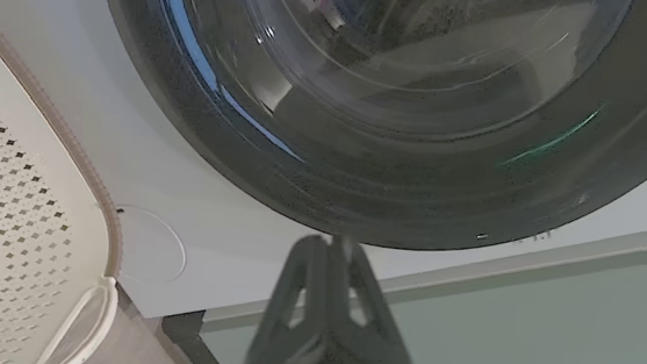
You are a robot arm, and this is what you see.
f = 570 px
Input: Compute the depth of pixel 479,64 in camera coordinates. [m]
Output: 0.470 meters
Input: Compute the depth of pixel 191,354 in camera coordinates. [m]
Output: 0.776 meters
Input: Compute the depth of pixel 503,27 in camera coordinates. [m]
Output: 0.452 meters
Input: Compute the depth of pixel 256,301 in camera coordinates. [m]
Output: 0.709 meters
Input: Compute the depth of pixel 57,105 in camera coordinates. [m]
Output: 0.558 meters
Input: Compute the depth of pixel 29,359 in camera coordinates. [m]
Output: 0.450 meters
